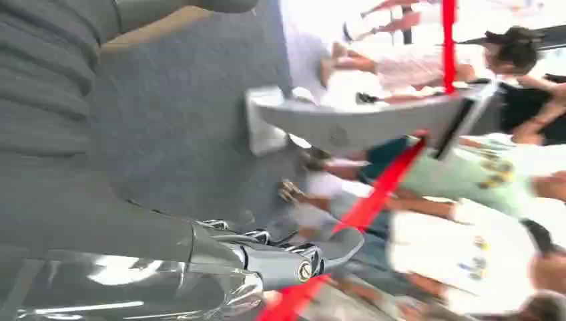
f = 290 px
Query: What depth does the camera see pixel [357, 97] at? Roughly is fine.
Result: 290 cm
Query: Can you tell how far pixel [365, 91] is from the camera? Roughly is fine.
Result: 291 cm
